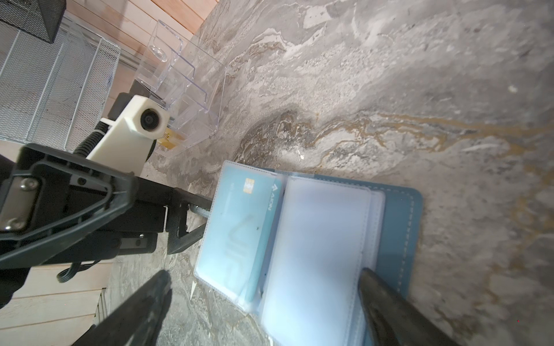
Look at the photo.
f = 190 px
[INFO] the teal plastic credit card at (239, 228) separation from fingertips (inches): 2.6
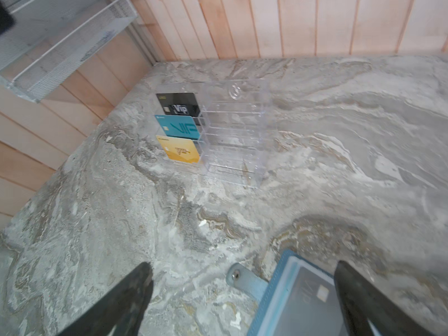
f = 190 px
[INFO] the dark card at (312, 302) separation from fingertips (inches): 5.1
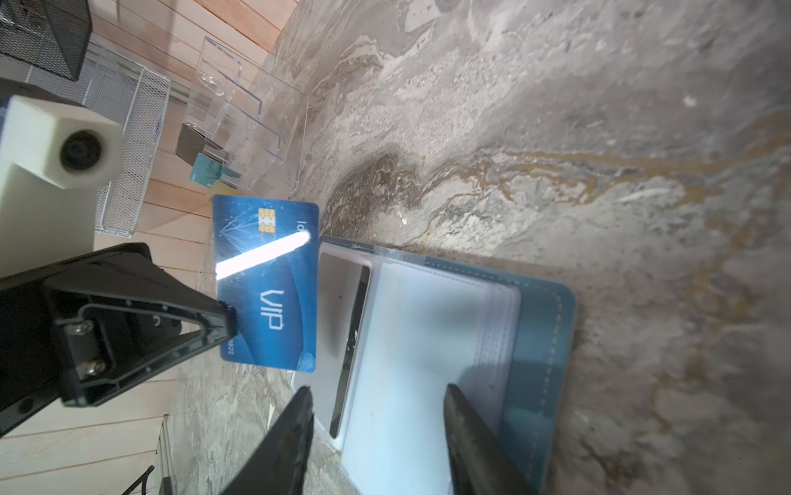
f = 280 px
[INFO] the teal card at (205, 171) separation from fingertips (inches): 14.4
